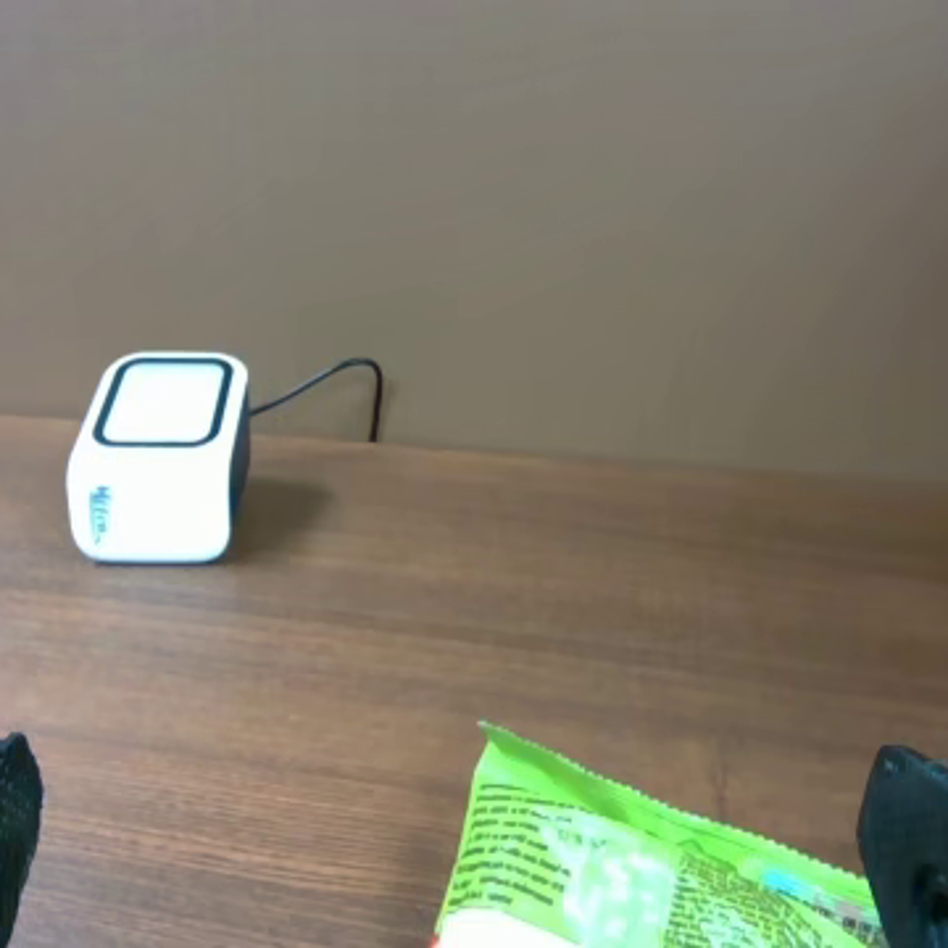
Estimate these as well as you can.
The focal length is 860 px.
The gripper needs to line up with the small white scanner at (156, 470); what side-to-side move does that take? Left 16.2 centimeters
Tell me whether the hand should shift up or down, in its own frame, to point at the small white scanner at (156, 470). Down
